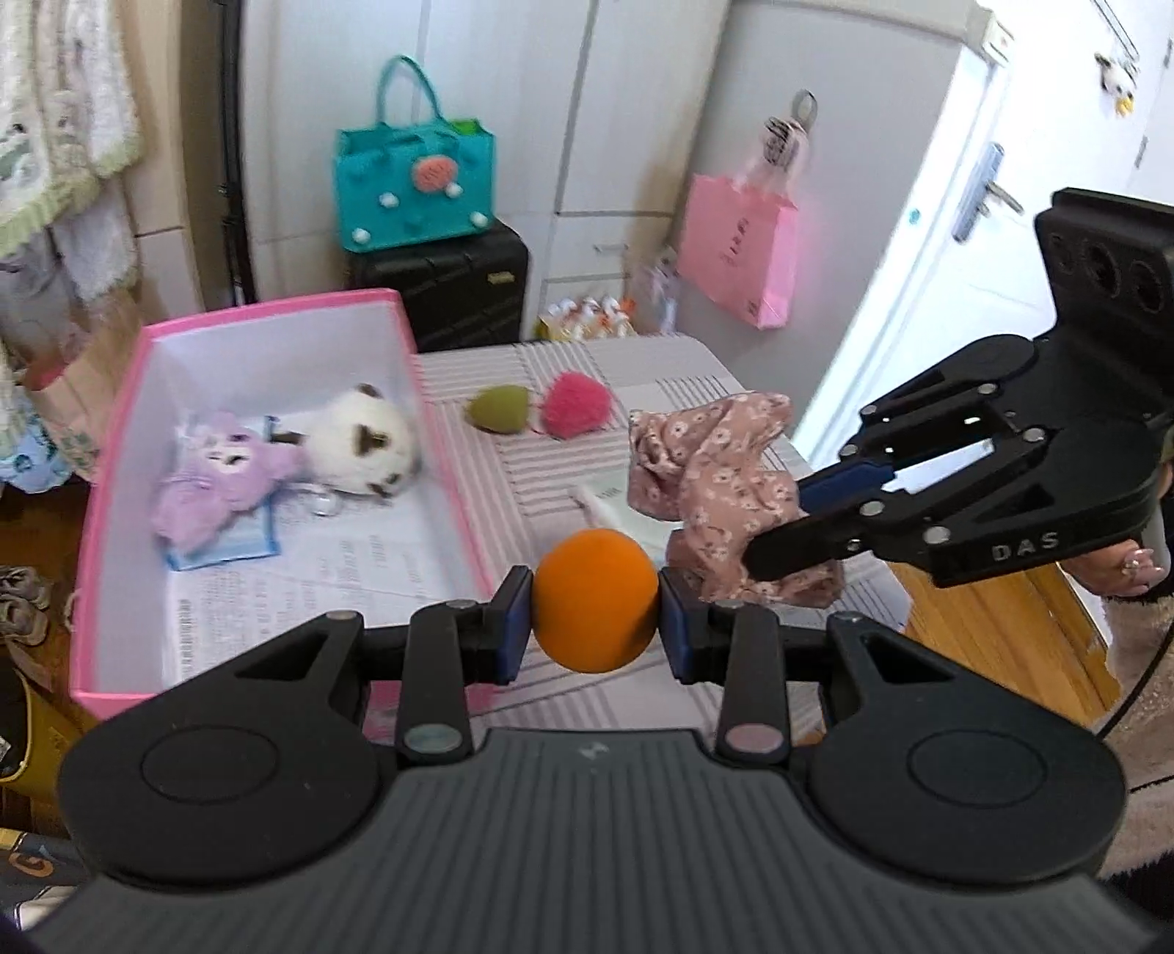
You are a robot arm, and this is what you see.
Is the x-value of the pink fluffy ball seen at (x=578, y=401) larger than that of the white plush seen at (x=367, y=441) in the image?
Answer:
yes
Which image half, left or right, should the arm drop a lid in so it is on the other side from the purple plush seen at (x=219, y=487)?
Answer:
right
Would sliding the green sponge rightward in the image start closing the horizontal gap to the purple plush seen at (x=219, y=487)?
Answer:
no
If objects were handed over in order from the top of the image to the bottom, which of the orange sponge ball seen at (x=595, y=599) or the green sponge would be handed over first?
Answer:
the green sponge
